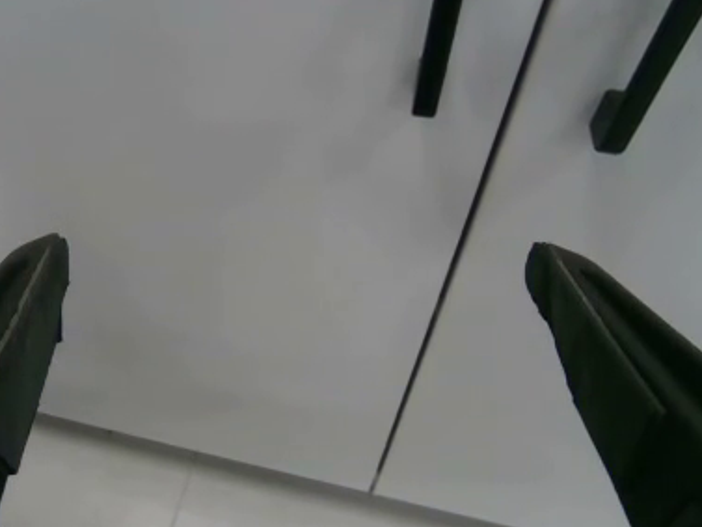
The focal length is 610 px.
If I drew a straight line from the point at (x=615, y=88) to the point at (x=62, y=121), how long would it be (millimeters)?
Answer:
I get 315 millimeters.
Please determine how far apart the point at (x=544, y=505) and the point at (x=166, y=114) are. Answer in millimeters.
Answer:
494 millimeters
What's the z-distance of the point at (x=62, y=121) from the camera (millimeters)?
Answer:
Maybe 372 millimeters.
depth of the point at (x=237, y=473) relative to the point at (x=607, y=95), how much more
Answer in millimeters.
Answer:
Roughly 435 millimeters farther from the camera.
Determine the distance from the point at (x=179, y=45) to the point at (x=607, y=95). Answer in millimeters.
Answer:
It comes to 215 millimeters.
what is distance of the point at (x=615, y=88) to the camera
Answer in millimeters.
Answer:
It's roughly 304 millimeters from the lens.
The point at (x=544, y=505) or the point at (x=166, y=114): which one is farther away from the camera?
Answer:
The more distant is the point at (x=544, y=505).
